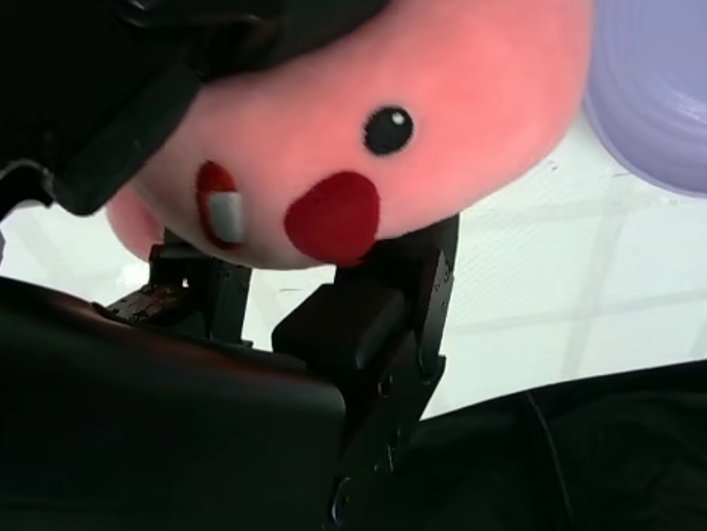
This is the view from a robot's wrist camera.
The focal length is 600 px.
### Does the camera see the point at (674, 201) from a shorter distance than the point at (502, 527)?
Yes.

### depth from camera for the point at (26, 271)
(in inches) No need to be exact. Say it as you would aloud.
Twelve inches.

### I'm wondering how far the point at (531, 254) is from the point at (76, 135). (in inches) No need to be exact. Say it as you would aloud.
Eleven inches.

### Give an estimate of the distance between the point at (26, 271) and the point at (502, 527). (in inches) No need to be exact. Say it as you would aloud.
Twenty-seven inches.

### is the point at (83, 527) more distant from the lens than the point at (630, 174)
No.

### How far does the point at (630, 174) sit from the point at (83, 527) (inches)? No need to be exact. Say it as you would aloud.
Ten inches.

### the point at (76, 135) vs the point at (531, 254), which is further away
The point at (531, 254).

